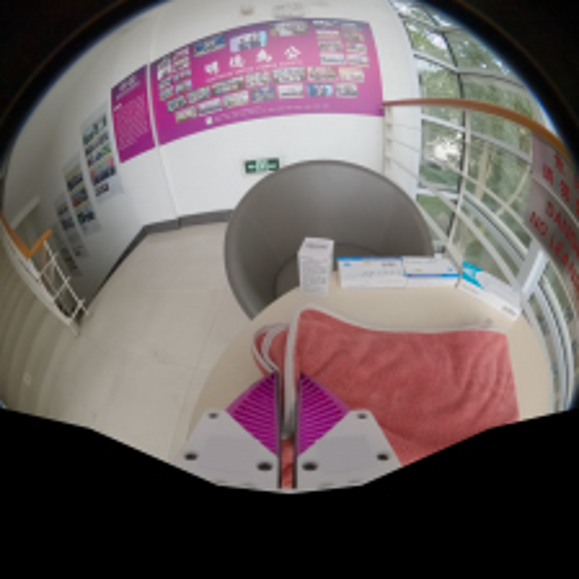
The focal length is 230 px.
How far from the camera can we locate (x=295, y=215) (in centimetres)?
90.1

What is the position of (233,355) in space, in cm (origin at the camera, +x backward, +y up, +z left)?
(-27.5, -8.5, 7.1)

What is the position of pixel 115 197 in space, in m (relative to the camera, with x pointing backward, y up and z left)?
(-2.127, 1.214, 2.334)

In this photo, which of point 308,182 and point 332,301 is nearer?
point 332,301

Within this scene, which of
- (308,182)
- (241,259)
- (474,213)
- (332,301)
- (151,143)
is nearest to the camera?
(332,301)

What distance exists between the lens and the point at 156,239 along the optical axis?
7.676 ft

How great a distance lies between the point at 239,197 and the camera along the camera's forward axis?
2.174 m

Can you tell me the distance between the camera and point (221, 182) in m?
2.058

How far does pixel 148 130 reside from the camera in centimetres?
156.9

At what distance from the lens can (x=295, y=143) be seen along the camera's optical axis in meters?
1.725

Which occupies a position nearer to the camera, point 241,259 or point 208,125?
point 241,259

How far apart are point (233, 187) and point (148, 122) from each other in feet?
4.350

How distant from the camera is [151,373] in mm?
1059

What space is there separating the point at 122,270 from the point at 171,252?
65.9 centimetres

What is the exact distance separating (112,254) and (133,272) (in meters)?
1.644

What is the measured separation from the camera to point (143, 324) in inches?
53.05

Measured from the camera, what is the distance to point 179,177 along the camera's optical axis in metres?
2.015

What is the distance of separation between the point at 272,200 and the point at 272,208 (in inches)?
1.29

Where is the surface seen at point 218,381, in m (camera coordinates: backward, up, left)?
(-0.249, -0.112, 0.086)

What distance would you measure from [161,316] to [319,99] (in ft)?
6.990

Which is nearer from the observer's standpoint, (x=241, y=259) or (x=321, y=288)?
(x=321, y=288)

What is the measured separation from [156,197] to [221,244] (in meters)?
1.149

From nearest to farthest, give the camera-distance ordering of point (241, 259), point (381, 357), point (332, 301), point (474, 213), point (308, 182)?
point (381, 357), point (332, 301), point (241, 259), point (308, 182), point (474, 213)
